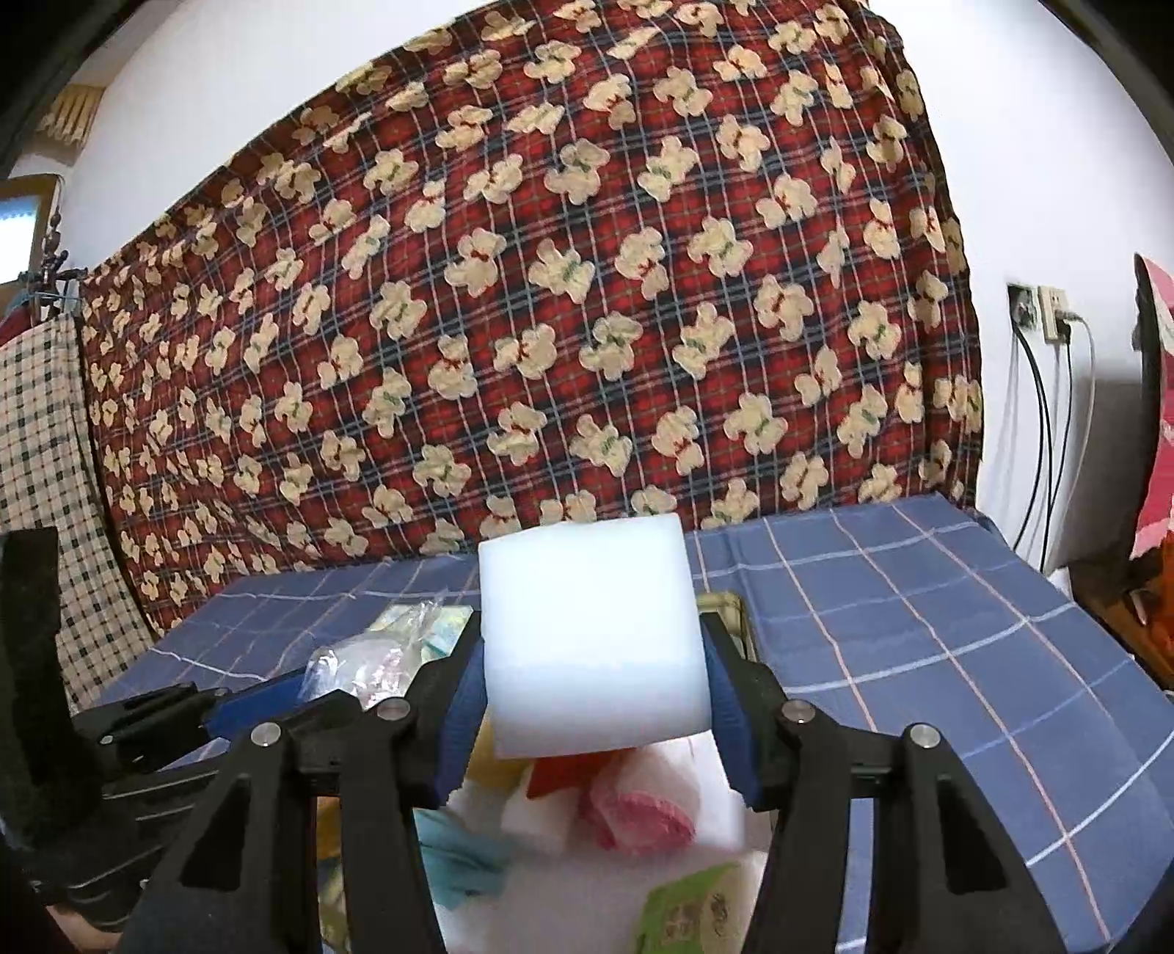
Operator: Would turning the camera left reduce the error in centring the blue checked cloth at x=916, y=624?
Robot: no
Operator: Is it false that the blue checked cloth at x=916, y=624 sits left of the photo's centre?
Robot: yes
